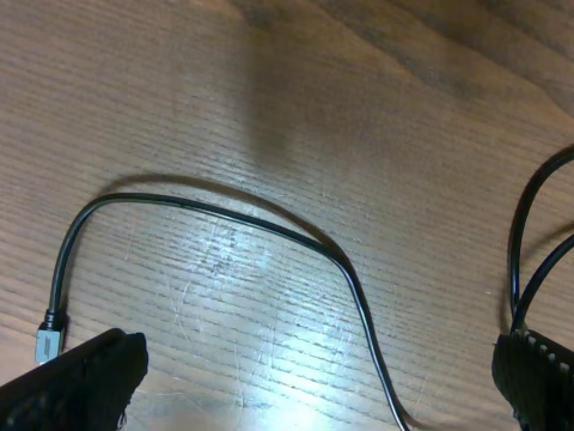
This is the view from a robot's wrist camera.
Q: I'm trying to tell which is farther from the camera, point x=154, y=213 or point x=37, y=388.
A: point x=154, y=213
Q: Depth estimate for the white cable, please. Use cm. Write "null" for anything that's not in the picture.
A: null
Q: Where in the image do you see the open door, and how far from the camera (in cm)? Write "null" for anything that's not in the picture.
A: null
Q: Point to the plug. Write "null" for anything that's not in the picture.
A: x=47, y=345
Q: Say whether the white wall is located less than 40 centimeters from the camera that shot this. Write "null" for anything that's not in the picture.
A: null
